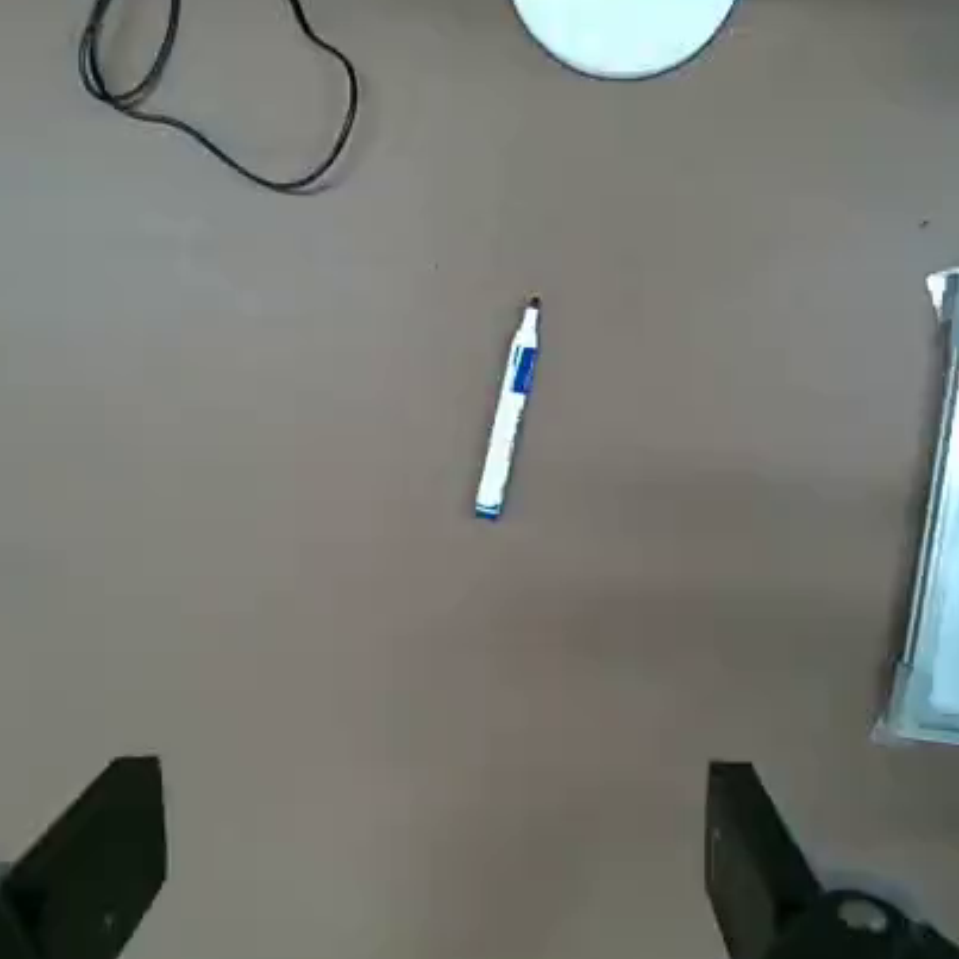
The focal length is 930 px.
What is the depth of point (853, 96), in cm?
54.8
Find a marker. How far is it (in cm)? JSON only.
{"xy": [524, 343], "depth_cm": 55.1}
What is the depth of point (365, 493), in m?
0.57
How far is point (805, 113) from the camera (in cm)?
54.9
